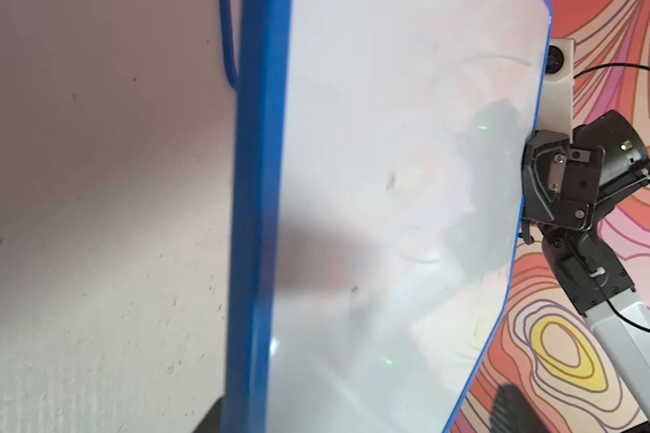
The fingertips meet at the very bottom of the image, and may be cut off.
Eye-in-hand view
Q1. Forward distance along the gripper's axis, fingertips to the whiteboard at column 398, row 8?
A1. 0.035 m

